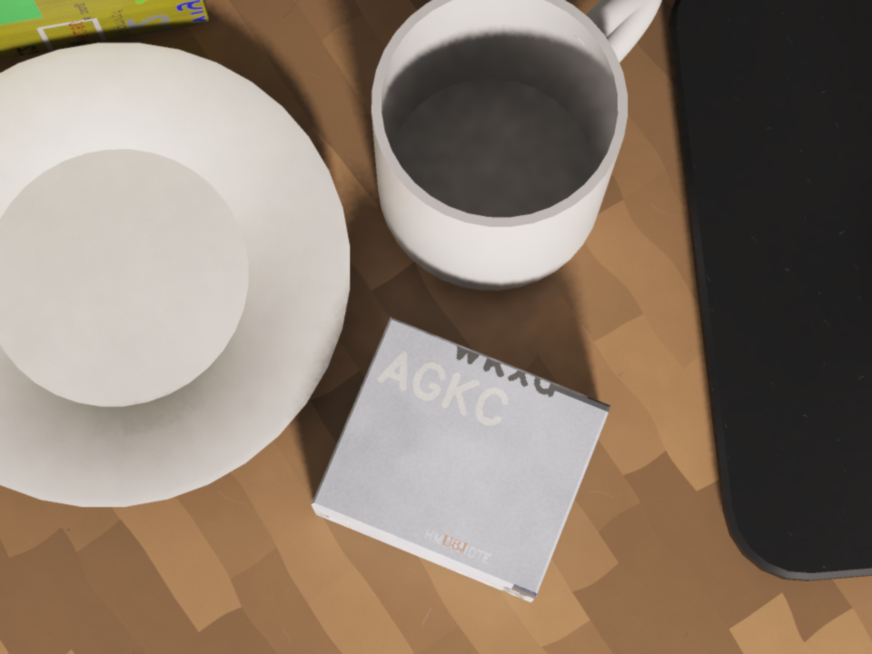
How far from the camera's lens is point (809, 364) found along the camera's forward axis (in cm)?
64.4

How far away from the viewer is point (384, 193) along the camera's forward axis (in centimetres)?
62.5

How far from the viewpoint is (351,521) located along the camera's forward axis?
61.5 centimetres

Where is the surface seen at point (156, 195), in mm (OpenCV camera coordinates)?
(-97, -45, 661)

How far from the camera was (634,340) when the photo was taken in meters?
0.655

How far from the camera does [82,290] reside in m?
0.654

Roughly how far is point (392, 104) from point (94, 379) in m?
0.138

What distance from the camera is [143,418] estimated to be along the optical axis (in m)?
0.642

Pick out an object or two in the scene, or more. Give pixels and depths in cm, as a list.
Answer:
- box [460, 460]: 61.6 cm
- plate [155, 273]: 65.5 cm

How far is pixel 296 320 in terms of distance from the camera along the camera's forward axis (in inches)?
25.36

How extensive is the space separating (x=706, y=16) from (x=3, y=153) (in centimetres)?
24.9

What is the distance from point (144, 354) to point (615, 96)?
0.184 m

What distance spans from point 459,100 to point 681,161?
81 millimetres

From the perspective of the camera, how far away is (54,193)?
2.167 ft

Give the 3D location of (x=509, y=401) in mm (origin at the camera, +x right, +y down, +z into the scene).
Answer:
(24, 24, 620)
